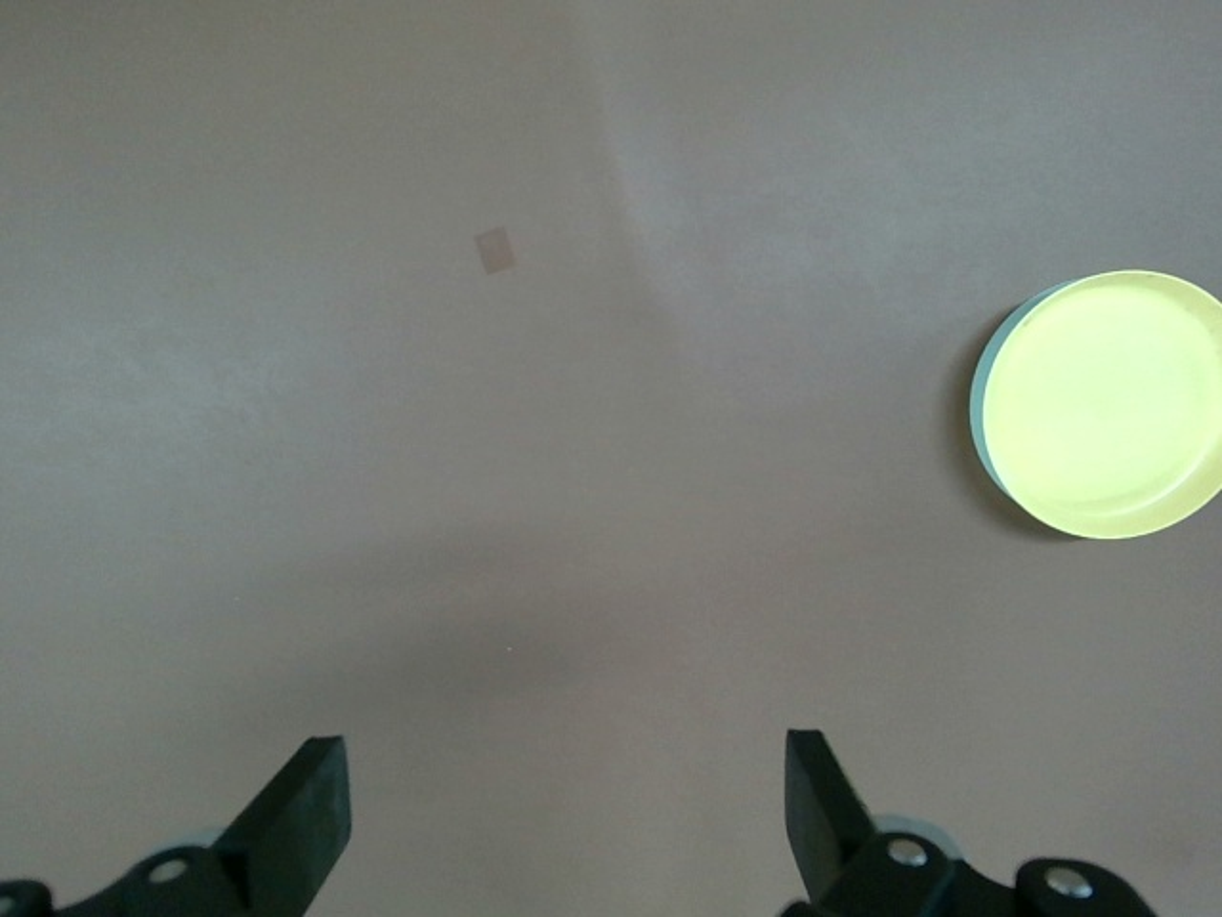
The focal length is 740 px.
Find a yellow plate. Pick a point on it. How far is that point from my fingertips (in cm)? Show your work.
Where the fingertips would meet: at (570, 746), depth ≈ 16.4 cm
Yellow plate: at (1096, 390), depth ≈ 53.4 cm
Forward = object depth - fingertip depth = 53.4 - 16.4 = 37.0 cm
Right of the fingertips ≈ 36.0 cm
Down from the fingertips ≈ -11.8 cm
Straight-line distance = √(forward² + right² + down²) = √(37.0² + 36.0² + (-11.8)²) = 53.0 cm
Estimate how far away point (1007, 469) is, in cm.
54.3
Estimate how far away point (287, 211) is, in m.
0.543
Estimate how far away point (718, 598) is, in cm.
57.0
